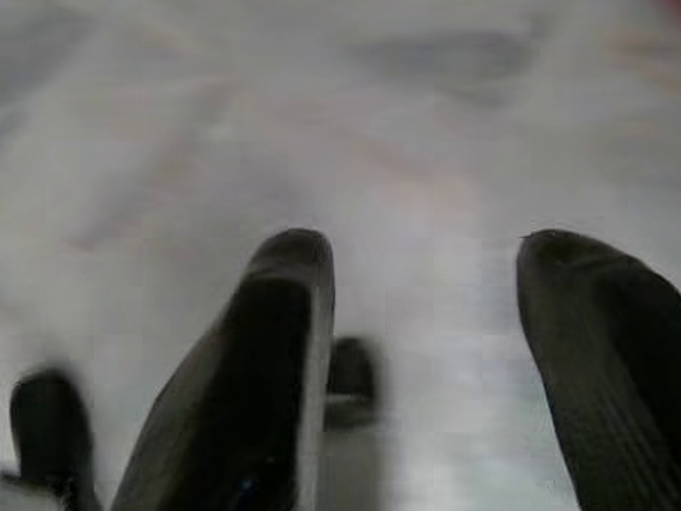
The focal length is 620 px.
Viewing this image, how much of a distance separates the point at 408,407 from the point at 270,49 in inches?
16.81

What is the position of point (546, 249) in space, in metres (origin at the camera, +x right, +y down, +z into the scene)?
(0.031, -0.001, 0.091)

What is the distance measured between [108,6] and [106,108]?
0.422 ft

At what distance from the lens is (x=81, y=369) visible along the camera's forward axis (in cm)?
64.9

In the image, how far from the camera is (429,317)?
0.610 m

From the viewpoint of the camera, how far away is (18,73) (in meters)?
0.713

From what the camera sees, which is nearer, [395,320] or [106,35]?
[395,320]

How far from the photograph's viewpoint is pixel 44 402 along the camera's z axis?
54.9cm

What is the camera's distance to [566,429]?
0.085m

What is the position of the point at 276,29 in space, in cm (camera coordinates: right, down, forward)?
(-7.5, -26.7, 70.1)

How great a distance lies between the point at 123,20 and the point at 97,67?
2.57 inches

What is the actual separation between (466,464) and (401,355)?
11.6 centimetres

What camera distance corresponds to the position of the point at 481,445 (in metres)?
0.588

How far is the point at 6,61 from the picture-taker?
716 millimetres

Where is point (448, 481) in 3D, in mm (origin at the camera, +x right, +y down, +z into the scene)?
(101, 210, 585)

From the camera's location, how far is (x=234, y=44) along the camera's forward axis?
701mm

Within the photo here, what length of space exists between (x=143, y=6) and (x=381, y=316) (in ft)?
1.525

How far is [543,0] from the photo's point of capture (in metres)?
0.712

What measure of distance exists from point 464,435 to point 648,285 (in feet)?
1.806
